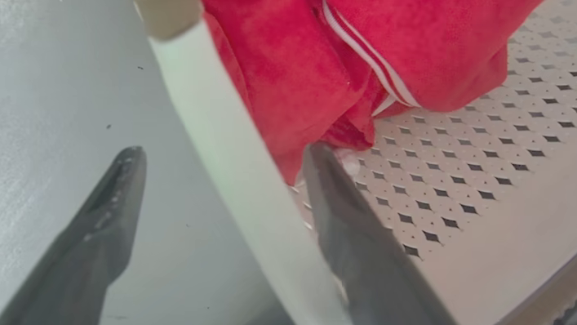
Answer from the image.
In this image, the depth of the point at (x=96, y=144) is roughly 0.22m.
Relative to the camera, the point at (x=111, y=139) sits at a depth of 0.22m.
The distance of the point at (x=5, y=55) from the point at (x=82, y=153) is about 0.06m.
For the point at (x=351, y=135) versus the point at (x=5, y=55), the deeper object is the point at (x=351, y=135).
The point at (x=480, y=261) has a depth from the camera of 0.20m.
